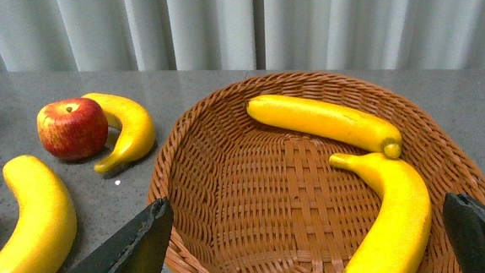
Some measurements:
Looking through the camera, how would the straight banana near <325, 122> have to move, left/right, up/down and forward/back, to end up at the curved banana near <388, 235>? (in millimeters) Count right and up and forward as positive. 19, -80, -151
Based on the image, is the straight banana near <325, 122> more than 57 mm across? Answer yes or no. No.
